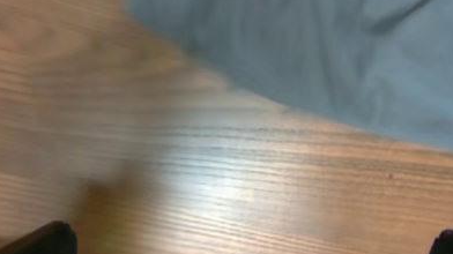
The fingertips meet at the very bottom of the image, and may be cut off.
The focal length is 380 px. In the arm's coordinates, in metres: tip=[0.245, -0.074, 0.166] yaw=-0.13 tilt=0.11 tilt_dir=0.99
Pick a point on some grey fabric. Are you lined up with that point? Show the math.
Grey fabric: pixel (417, 17)
Spot straight below the gripper: (242, 69)
Error right in the image ≈ 0.116 m
Error up in the image ≈ 0.036 m
Image right, in the arm's axes = (cos(yaw), sin(yaw)) = (cos(-0.13), sin(-0.13)) = (0.992, -0.130)
Image up, in the arm's axes = (-sin(yaw), cos(yaw)) = (0.130, 0.992)
Move = error right × image right + error up × image up = 0.116 × (0.992, -0.130) + 0.036 × (0.130, 0.992) = (0.120, 0.021) m
Target = tip + move = (0.245, -0.074) + (0.120, 0.021) = (0.365, -0.053) m
Distance to move = √(0.120² + 0.021²) = 0.122 m
Lined up (within 0.02 m)? 0.122 ≥ 0.02, so no
